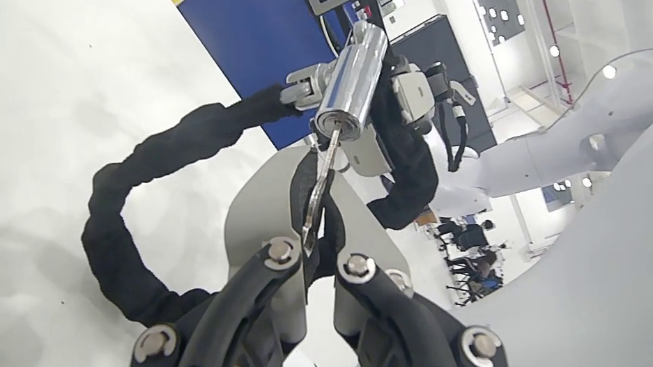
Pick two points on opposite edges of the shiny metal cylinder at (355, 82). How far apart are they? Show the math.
Actual span ≈ 1.8 cm
Endpoints: (331, 73), (375, 89)
Span in pixels = √((375 - 331)² + (89 - 73)²) = 47 px
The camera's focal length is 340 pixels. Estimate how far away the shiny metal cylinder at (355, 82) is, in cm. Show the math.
Distance = focal length × actual span / span in pixels = 340 × 1.8 / 47 = 13.0 cm
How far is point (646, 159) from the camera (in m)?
0.298
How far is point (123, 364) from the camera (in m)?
0.226
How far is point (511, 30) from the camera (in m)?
6.020
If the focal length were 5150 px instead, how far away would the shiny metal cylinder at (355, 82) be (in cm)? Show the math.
Distance = focal length × actual span / span in pixels = 5150 × 1.8 / 47 = 197.2 cm
